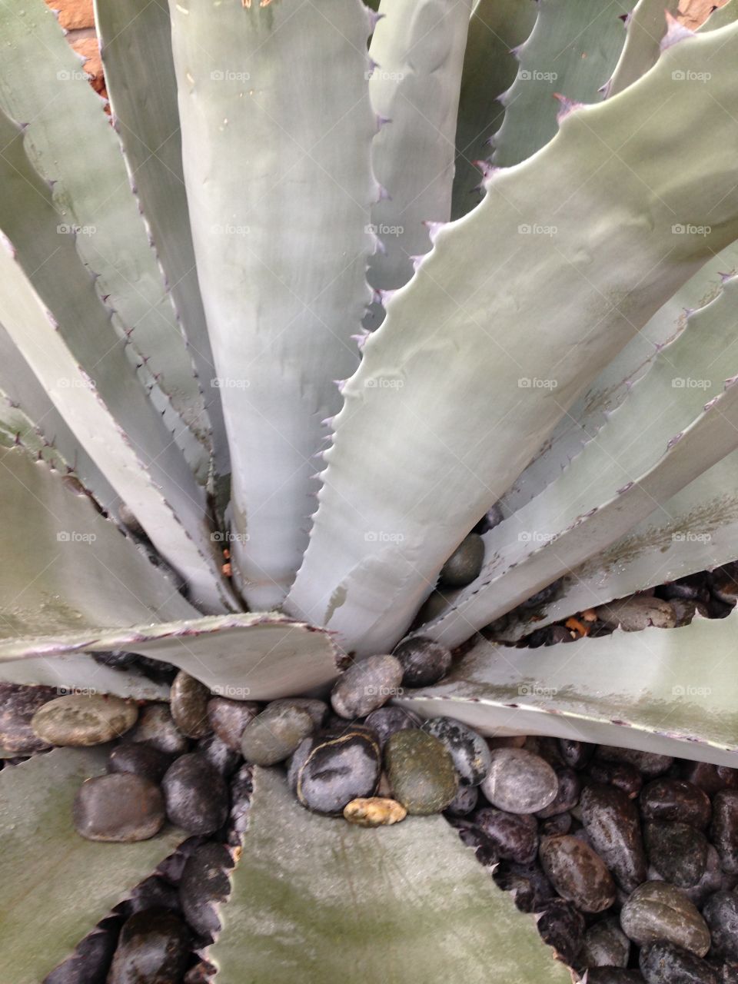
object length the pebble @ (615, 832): 5.2 cm
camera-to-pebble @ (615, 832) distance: 49.4 cm
